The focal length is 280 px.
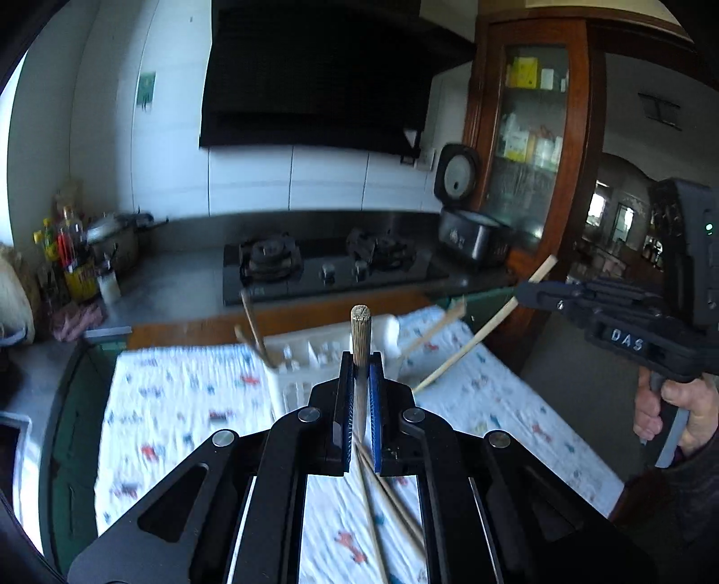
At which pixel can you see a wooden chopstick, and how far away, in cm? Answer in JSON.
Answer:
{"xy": [361, 335], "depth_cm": 10.8}

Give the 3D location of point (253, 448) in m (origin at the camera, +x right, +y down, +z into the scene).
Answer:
(-0.033, 0.048, 0.069)

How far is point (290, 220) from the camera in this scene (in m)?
1.071

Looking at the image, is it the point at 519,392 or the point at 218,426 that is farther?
the point at 519,392

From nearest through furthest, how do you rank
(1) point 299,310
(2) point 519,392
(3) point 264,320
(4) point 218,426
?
(4) point 218,426 < (2) point 519,392 < (3) point 264,320 < (1) point 299,310

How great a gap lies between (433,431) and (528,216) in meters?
1.301

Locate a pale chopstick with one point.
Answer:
[477, 337]

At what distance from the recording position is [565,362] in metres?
1.735

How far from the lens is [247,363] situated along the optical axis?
470mm

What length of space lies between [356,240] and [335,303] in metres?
0.411

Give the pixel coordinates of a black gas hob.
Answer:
(324, 265)

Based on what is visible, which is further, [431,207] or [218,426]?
[431,207]

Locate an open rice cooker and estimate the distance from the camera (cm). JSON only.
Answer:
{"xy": [472, 229], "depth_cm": 101.9}

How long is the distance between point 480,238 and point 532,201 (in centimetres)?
36.0

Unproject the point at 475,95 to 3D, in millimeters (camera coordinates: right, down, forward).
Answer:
(572, -994, 1070)

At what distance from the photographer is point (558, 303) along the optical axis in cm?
15.0

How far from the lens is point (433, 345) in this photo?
0.586 m

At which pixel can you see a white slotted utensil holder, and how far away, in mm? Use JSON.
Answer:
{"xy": [315, 355], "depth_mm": 364}

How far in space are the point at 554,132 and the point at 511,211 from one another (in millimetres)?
459

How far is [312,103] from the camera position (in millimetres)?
811

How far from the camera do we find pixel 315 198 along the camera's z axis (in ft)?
3.601

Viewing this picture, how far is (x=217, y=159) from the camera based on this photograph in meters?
0.844
